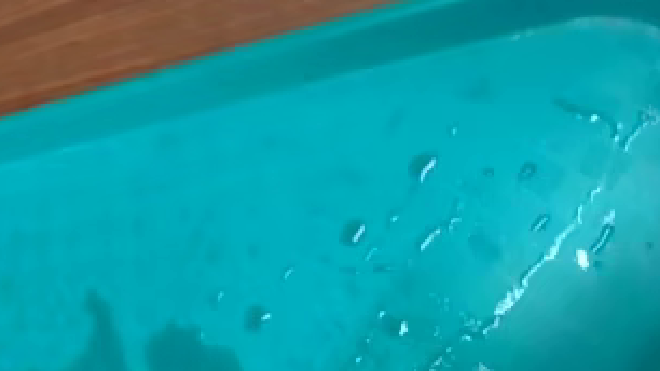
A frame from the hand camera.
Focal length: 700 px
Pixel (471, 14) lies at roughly 23.5 centimetres from the camera.
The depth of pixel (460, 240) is 23.5 centimetres.
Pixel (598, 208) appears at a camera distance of 22.2 centimetres.
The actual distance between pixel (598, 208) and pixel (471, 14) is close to 7.2 centimetres.
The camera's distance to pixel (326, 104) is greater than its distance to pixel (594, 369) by 4.1 centimetres.
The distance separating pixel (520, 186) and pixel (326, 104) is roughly 7.3 centimetres.
